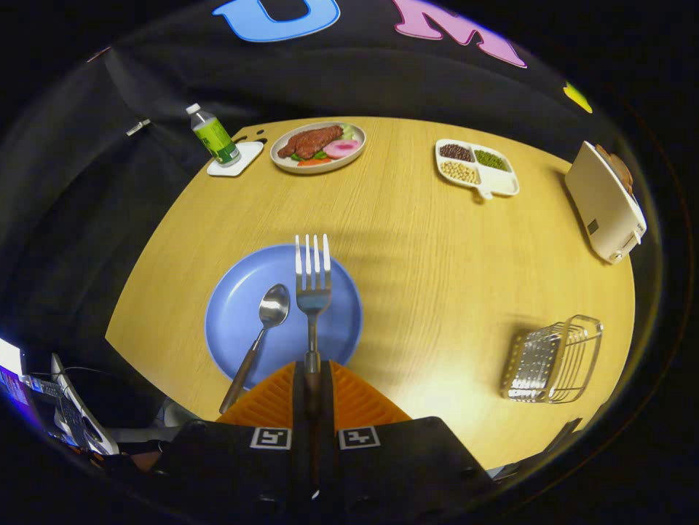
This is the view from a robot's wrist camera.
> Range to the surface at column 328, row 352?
Around 24.6 cm
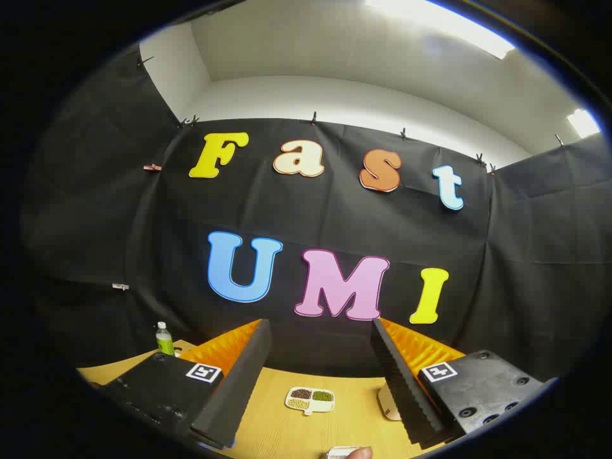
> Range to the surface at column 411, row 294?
Around 74.9 cm
